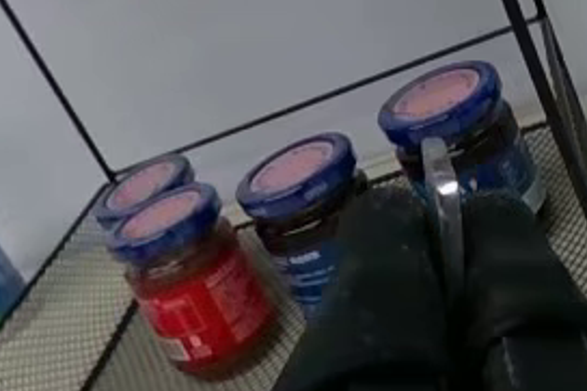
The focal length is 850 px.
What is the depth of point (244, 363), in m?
0.40
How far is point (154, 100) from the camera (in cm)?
56.5
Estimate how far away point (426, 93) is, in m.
0.39
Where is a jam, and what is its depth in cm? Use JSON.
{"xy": [199, 294], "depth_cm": 38.7}
